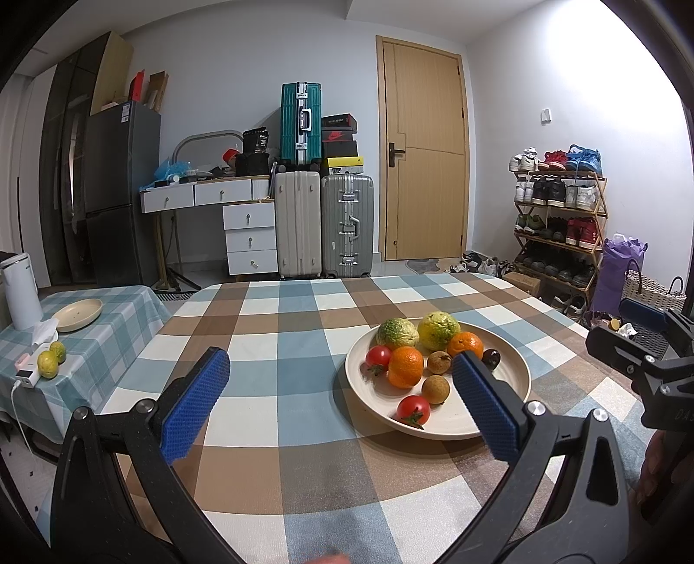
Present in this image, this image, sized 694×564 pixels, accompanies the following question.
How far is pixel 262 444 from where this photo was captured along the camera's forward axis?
7.13 inches

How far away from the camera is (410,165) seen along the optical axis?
222.3 cm

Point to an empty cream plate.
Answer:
(79,315)

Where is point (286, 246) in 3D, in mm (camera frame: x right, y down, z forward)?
(-354, -166, 1744)

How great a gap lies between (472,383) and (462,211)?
2719mm

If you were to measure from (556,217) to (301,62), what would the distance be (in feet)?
7.649

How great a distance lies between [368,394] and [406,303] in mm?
247

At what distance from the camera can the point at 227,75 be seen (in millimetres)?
1676

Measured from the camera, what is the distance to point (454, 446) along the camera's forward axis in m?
0.172

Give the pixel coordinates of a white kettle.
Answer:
[20,291]

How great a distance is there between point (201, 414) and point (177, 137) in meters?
2.461

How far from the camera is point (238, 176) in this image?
5.390 feet

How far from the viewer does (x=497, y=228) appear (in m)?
2.123

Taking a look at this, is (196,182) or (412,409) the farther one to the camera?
(196,182)

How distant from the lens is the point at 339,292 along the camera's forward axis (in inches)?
20.06

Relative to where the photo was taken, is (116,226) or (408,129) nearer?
(116,226)

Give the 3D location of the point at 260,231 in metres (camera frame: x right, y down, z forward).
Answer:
(-0.521, -0.261, 1.689)

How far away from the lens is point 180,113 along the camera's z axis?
1688 mm

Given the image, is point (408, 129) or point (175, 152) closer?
point (175, 152)
